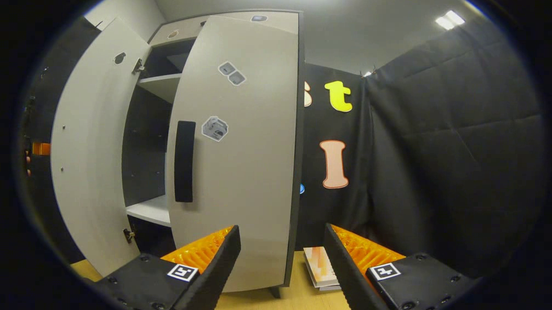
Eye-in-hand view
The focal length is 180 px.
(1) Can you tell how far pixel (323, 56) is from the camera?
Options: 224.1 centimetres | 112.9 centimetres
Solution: 112.9 centimetres
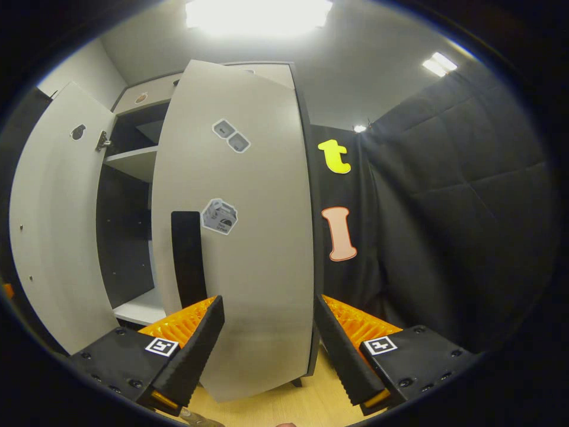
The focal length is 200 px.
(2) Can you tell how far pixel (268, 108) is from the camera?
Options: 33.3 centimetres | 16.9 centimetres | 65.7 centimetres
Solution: 33.3 centimetres
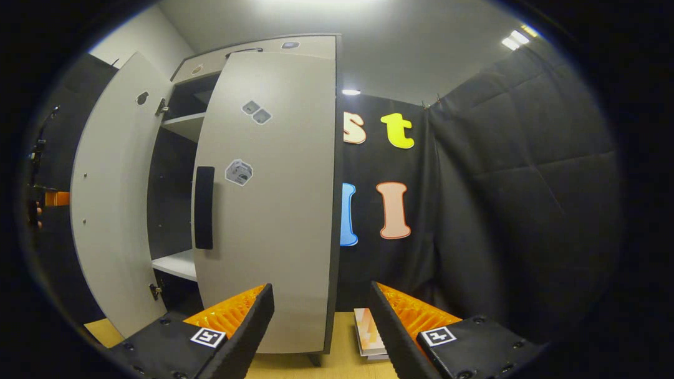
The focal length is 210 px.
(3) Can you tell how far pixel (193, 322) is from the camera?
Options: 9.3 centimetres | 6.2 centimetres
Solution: 6.2 centimetres
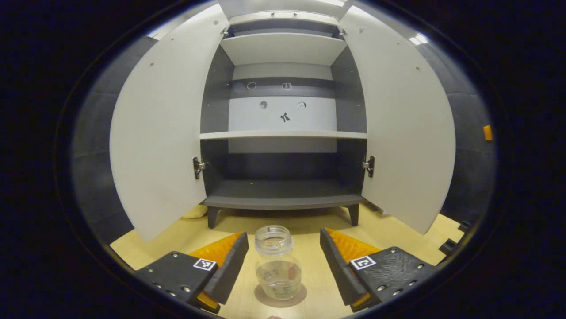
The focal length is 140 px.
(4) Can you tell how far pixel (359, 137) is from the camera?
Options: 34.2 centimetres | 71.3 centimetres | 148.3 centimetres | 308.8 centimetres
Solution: 34.2 centimetres
